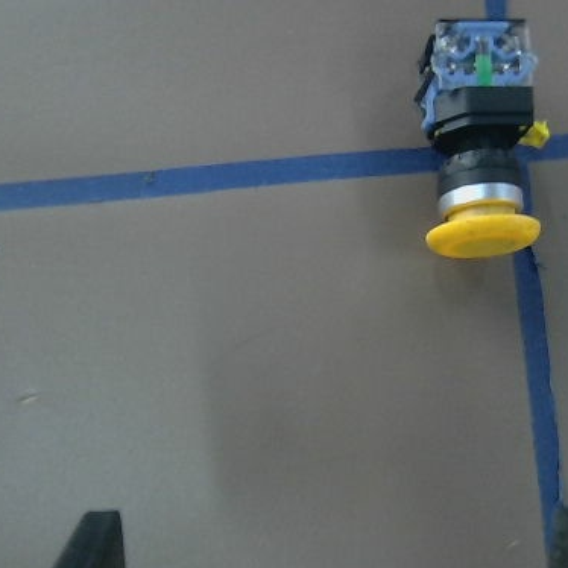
* **lateral and vertical gripper move to the button near (x=482, y=151):** right 5 cm and up 9 cm
